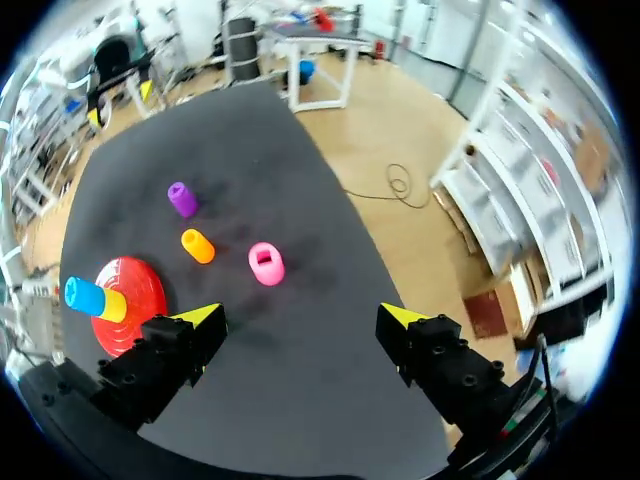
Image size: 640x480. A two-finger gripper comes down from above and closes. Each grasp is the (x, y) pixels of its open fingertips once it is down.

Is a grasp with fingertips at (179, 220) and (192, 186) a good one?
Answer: Yes

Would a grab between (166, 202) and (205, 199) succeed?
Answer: Yes

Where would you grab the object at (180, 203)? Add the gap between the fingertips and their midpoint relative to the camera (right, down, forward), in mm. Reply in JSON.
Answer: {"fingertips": [[172, 213], [197, 191]], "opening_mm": 54, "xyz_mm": [-195, -49, 292]}

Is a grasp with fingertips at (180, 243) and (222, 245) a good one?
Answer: Yes

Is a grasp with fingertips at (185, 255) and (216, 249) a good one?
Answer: Yes

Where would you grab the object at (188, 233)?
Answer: [[189, 262], [211, 234]]

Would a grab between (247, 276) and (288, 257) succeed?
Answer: Yes

